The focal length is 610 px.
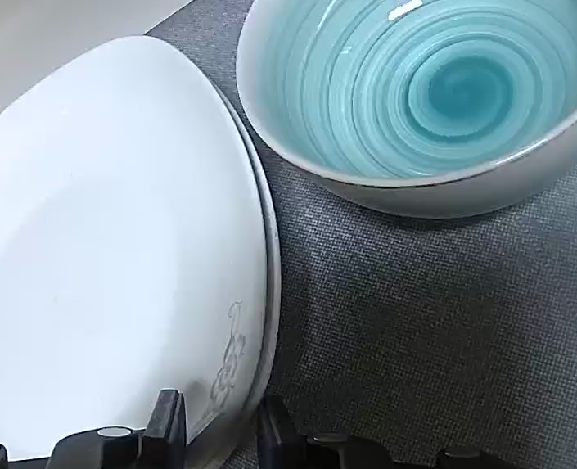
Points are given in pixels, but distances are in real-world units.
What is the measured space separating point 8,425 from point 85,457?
0.12 m

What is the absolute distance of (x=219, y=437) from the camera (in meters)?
0.14

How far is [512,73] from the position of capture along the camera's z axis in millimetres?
153

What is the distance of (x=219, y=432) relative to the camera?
138mm

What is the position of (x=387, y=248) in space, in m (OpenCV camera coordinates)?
(0.026, 0.004, 0.160)

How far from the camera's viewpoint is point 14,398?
188 mm

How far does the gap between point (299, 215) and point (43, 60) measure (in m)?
0.21

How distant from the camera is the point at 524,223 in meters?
0.14

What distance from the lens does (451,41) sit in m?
0.17

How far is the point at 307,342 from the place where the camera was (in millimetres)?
160

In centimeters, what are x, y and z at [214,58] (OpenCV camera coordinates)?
(-2.7, -6.6, 22.0)

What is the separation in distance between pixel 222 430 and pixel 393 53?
0.12m

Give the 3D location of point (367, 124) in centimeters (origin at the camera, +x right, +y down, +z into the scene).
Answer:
(2.2, -3.1, 16.8)

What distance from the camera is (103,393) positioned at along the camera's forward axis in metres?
0.17

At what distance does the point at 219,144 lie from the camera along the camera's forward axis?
17.2cm
